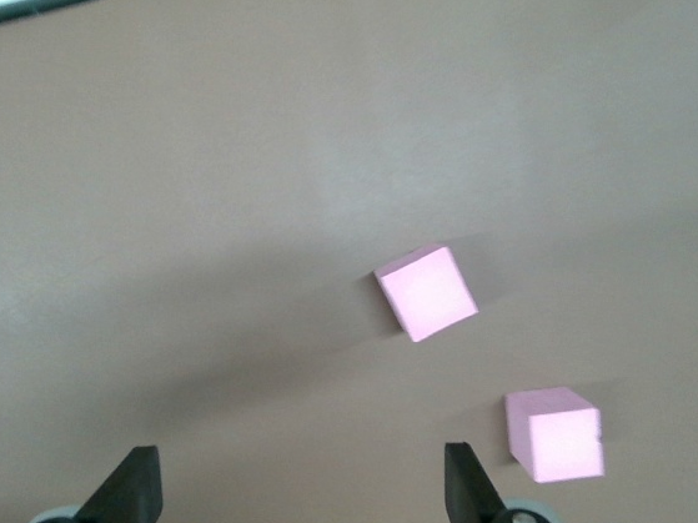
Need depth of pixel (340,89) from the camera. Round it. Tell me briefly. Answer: Around 44 cm.
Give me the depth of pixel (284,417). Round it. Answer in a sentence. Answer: The camera is 46 cm from pixel (284,417).
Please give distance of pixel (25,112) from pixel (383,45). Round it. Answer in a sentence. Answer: It comes to 33 cm.
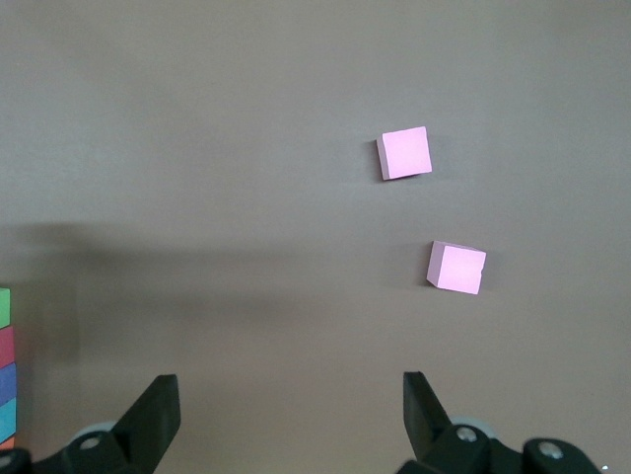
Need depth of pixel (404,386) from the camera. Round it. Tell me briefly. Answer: Around 16 cm.
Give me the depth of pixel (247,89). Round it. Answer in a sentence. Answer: The camera is 57 cm from pixel (247,89).
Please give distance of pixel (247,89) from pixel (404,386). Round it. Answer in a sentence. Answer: It comes to 52 cm.
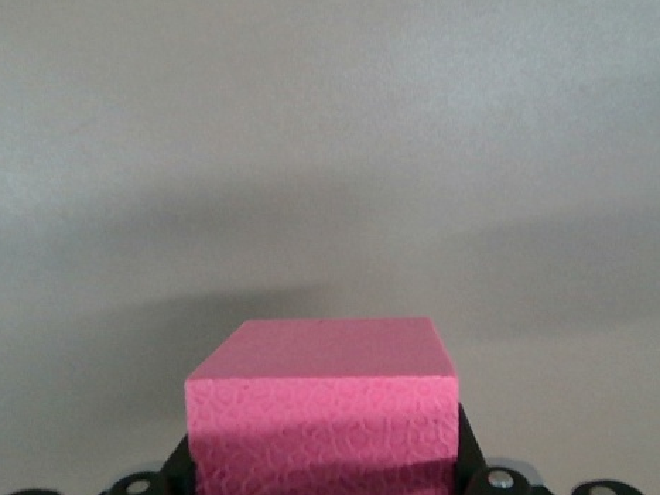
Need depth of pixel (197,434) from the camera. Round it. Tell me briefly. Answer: Around 13 cm.
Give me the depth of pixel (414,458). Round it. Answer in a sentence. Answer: The camera is 13 cm from pixel (414,458).
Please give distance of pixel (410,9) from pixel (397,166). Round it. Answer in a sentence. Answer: It comes to 8 cm.
